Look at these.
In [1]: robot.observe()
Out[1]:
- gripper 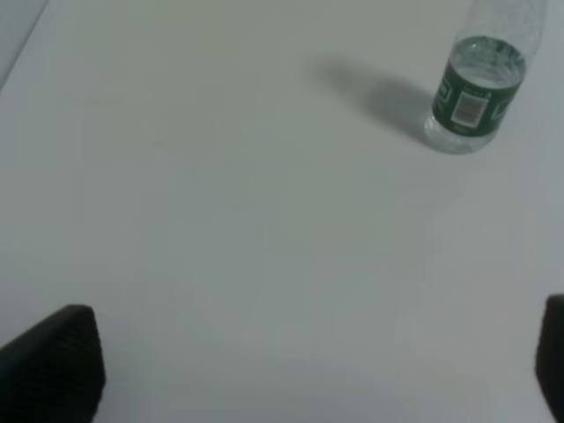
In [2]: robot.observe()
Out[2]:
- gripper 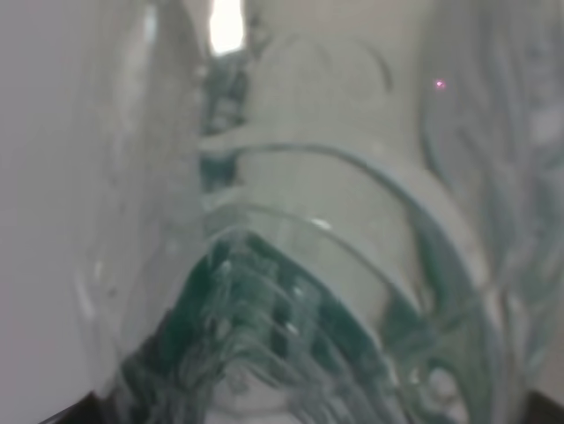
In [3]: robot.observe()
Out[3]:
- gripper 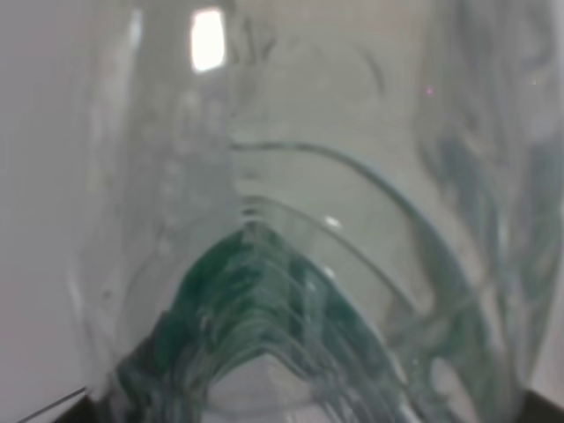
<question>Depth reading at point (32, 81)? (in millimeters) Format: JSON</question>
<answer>{"estimate_mm": 313}</answer>
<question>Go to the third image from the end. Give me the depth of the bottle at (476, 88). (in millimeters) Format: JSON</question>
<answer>{"estimate_mm": 401}</answer>
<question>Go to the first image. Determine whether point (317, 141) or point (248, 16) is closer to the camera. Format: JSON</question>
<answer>{"estimate": "point (317, 141)"}</answer>
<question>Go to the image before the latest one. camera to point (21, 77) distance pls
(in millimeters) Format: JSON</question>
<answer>{"estimate_mm": 388}</answer>
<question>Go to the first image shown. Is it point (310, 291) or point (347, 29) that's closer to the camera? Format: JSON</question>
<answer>{"estimate": "point (310, 291)"}</answer>
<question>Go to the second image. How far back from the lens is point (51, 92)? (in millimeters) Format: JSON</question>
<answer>{"estimate_mm": 386}</answer>
